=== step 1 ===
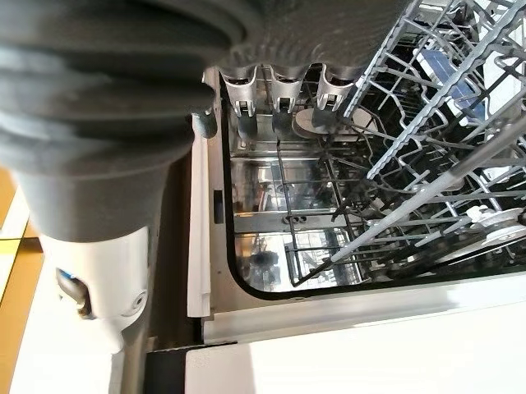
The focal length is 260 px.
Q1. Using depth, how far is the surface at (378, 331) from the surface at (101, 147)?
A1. 172 mm

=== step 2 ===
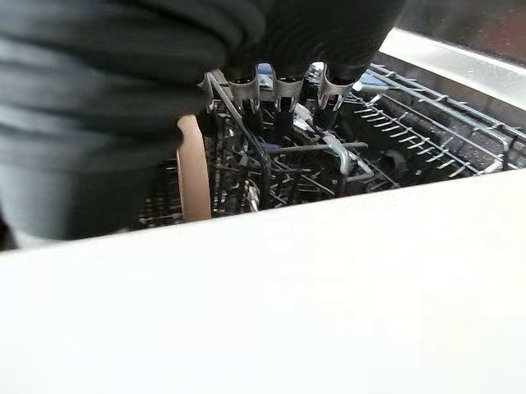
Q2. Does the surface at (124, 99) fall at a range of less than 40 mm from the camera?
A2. nope

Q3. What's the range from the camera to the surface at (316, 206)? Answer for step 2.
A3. 69 mm

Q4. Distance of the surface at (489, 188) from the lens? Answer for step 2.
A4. 77 mm

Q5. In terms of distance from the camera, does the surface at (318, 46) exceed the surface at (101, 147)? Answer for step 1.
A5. yep

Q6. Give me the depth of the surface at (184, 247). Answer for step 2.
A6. 66 mm

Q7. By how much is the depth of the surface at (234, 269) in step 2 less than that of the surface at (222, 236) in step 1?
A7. 182 mm

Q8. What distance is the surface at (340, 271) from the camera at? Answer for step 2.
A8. 60 mm

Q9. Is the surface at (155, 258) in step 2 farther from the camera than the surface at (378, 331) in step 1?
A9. nope

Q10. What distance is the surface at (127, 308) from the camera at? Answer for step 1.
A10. 77 mm

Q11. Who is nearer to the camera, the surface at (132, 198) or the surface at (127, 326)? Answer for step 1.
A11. the surface at (132, 198)

